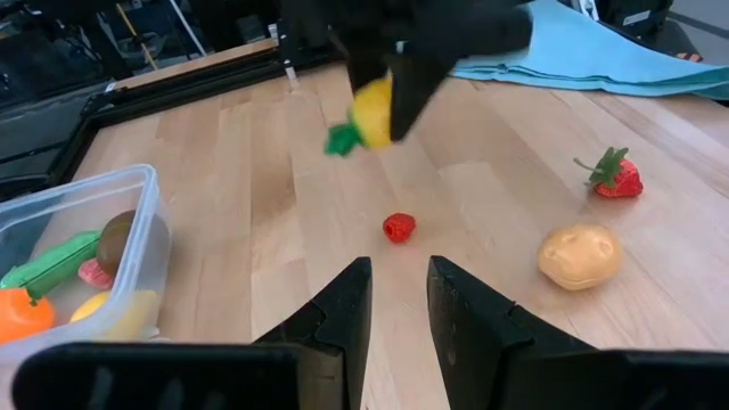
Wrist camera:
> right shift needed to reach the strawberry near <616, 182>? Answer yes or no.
Yes
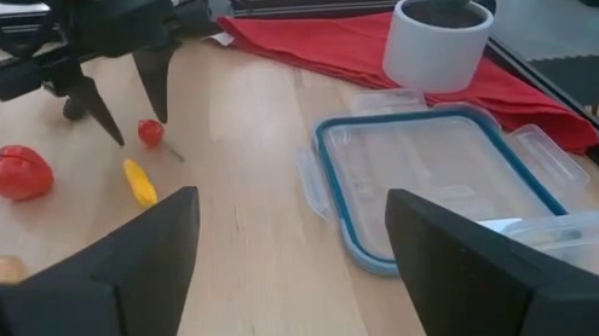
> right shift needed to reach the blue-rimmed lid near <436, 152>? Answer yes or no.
Yes
